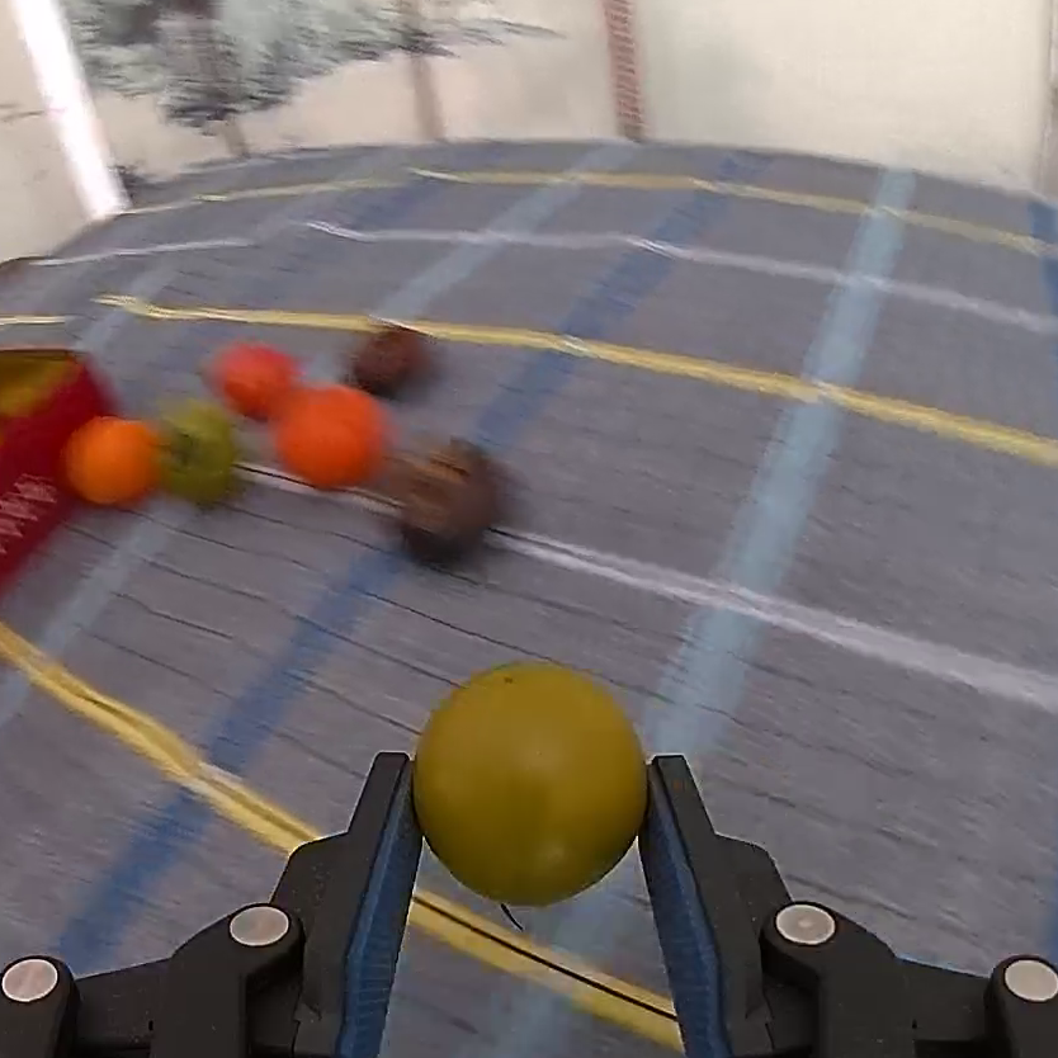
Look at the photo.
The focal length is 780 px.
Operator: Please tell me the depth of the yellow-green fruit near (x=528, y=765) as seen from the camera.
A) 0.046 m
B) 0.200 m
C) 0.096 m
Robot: C)
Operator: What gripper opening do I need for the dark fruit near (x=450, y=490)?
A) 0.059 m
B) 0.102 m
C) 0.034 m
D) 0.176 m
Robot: C)
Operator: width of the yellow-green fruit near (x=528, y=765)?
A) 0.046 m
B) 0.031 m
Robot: B)
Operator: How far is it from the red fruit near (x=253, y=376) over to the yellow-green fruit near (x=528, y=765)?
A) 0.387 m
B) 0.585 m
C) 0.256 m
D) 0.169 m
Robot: C)
